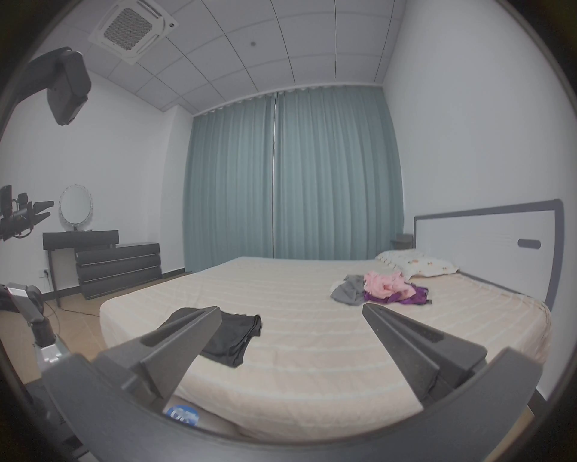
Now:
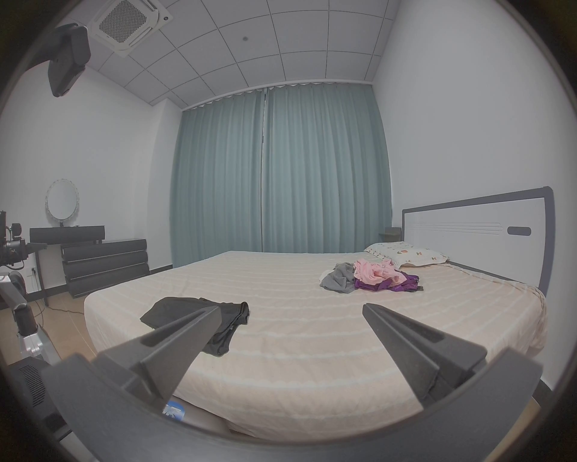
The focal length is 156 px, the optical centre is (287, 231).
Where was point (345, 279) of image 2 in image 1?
[355, 291]
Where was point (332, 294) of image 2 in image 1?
[342, 306]
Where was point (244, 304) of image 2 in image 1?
[257, 317]
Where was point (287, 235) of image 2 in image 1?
[298, 241]
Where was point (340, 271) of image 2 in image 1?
[350, 283]
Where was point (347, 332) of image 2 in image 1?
[355, 347]
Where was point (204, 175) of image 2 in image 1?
[216, 181]
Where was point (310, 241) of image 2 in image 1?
[321, 247]
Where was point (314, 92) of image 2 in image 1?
[324, 97]
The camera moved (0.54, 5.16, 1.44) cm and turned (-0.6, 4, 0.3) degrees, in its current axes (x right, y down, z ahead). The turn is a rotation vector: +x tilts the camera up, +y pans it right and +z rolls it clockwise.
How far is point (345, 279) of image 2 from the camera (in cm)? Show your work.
In image 1: (355, 291)
Lens distortion: too large to triangulate
Depth by eye ≈ 65.7 cm
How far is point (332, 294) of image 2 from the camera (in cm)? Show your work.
In image 1: (342, 306)
Lens distortion: too large to triangulate
Depth by eye ≈ 61.9 cm
